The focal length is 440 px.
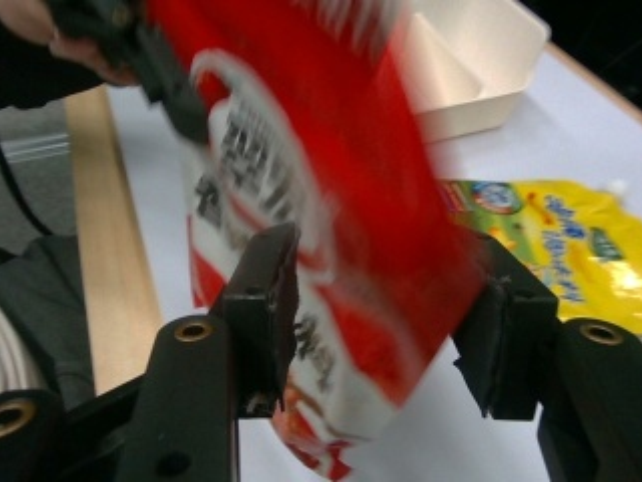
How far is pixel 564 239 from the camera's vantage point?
1.074ft

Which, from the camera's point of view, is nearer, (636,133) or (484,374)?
(484,374)

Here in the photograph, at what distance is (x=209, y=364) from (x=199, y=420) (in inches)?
0.41

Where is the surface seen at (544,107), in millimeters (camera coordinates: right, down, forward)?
(238, -142, 458)

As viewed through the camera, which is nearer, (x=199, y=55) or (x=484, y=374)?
(x=484, y=374)

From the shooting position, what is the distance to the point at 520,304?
0.233 ft

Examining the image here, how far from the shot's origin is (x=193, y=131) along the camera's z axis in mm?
148

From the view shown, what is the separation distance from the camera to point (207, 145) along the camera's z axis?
0.150 m

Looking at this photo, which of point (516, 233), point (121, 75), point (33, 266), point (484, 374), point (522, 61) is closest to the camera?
point (484, 374)

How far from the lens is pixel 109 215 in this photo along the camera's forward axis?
0.368 metres

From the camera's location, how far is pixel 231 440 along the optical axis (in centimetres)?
5.1

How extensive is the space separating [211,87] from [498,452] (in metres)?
0.251

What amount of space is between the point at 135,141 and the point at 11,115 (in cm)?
130.5

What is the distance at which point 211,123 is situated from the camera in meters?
0.143

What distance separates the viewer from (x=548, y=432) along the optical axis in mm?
70

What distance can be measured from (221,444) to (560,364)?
52mm

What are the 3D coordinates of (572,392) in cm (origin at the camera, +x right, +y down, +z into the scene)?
(3.6, 2.2, 6.2)
